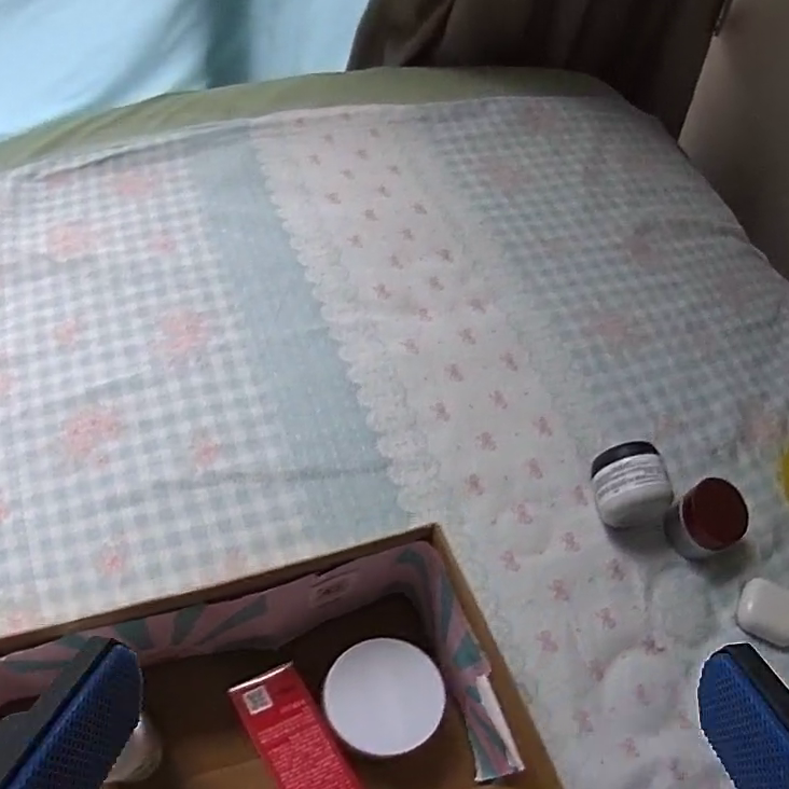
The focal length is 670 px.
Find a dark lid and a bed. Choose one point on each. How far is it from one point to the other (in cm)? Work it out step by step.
Dark lid: at (626, 452), depth: about 45.2 cm
Bed: at (207, 337), depth: about 49.3 cm
Difference in the image plane: about 32.3 cm
Depth difference = 49.3 - 45.2 = 4.1 cm
Total distance = sqrt(difference in the image plane^2 + depth difference^2) = sqrt(32.3^2 + 4.1^2) = 32.6 cm
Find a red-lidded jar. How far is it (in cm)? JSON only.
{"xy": [711, 514], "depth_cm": 45.1}
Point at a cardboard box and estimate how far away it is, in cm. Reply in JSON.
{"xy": [508, 746], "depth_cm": 31.9}
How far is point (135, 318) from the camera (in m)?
0.491
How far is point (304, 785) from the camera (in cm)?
32.8
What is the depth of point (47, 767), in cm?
7.5
